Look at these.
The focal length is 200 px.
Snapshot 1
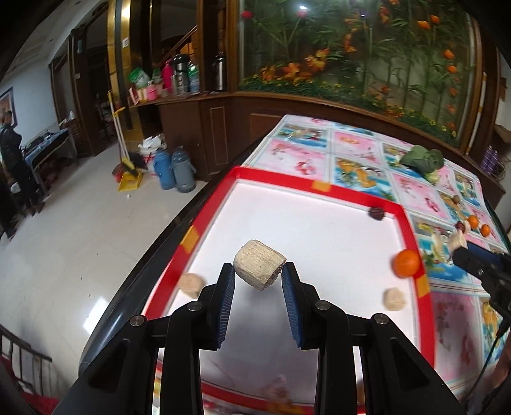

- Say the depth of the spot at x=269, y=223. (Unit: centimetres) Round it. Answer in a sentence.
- From the look of it, the spot at x=269, y=223 is 24 centimeters from the camera.
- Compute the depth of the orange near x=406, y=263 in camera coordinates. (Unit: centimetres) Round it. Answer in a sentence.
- The photo places the orange near x=406, y=263 at a depth of 17 centimeters.
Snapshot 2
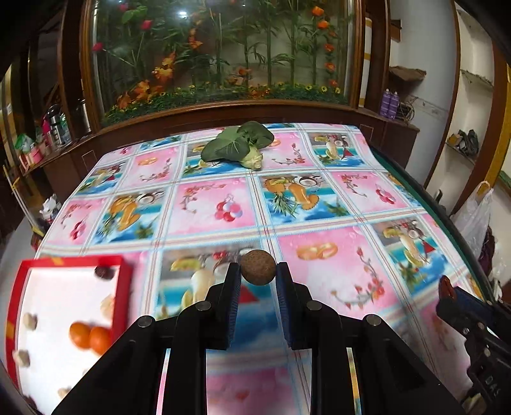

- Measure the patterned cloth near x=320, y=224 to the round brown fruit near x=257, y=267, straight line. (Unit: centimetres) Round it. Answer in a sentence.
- The vector from the patterned cloth near x=320, y=224 to the round brown fruit near x=257, y=267 has a length of 17 centimeters.
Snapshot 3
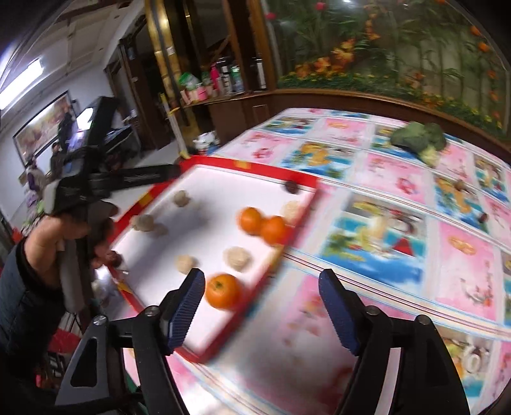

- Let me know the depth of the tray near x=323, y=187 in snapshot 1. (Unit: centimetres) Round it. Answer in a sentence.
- In camera coordinates, the tray near x=323, y=187 in snapshot 1 has a depth of 27 centimeters.
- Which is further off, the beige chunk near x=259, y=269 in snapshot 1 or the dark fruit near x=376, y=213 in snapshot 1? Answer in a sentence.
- Between the dark fruit near x=376, y=213 in snapshot 1 and the beige chunk near x=259, y=269 in snapshot 1, the one that lies farther from the camera is the dark fruit.
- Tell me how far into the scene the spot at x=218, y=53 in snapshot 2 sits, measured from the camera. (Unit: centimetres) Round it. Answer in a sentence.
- The spot at x=218, y=53 in snapshot 2 lies at roughly 85 centimeters from the camera.
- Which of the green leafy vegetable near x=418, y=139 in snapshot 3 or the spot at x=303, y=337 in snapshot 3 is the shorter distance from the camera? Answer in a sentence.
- Weighing the green leafy vegetable near x=418, y=139 in snapshot 3 against the spot at x=303, y=337 in snapshot 3 for camera distance, the nearer is the spot at x=303, y=337 in snapshot 3.
